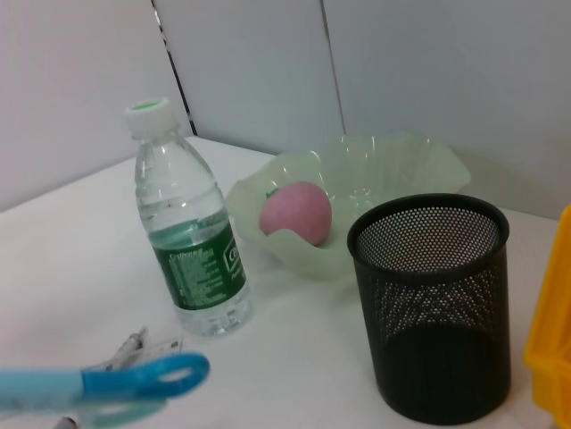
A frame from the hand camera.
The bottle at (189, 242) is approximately 58 mm in width.
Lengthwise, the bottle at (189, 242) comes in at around 178 mm.
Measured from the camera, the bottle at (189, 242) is 375 mm away.
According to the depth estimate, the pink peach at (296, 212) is 465 mm from the camera.
